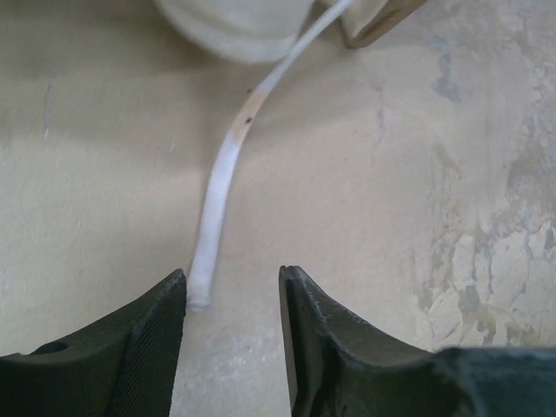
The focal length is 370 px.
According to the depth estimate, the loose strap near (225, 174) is 20 cm from the camera.
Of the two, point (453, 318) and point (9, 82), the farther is point (453, 318).
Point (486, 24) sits 35 cm from the camera.
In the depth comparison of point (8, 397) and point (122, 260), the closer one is point (8, 397).
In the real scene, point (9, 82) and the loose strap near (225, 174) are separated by 11 cm, point to point.
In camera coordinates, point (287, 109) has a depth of 23 cm.
